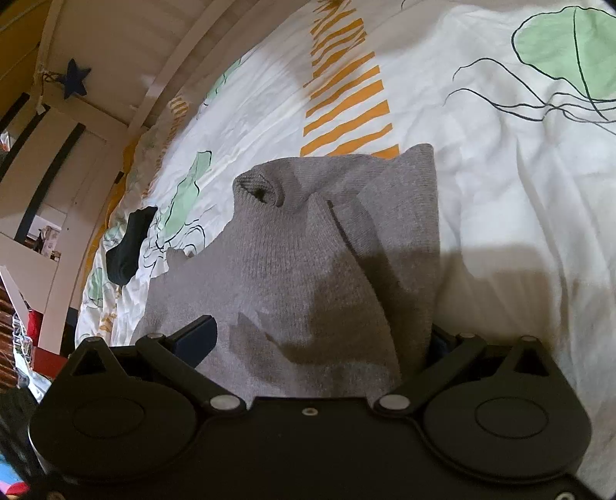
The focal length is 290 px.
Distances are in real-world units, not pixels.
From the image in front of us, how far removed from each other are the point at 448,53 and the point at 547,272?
178 millimetres

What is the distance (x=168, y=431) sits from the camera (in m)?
0.043

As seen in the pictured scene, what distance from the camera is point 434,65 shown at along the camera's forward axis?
0.553 feet

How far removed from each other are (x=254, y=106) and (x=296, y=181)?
31.9 centimetres

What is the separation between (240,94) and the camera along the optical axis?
0.532 metres

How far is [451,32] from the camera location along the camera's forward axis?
0.161 m

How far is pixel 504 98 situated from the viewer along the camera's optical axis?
0.114 m

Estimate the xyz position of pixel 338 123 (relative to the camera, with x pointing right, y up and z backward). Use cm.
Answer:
(2.3, 11.4, -23.3)

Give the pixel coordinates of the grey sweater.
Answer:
(308, 269)

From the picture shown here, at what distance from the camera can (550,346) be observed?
0.240 ft

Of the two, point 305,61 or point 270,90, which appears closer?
point 305,61

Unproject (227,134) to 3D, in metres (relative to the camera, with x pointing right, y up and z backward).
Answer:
(-0.158, 0.221, -0.484)

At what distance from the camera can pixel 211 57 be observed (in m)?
0.928

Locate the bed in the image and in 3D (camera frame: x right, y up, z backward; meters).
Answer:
[501, 192], at (0.085, 0.027, -0.107)

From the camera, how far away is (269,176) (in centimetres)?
19.6

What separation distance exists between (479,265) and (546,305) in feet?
0.113

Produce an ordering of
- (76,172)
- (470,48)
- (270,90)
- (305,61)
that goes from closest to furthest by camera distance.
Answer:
(470,48), (305,61), (270,90), (76,172)

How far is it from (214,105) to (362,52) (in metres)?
0.512

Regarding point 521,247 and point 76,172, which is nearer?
point 521,247
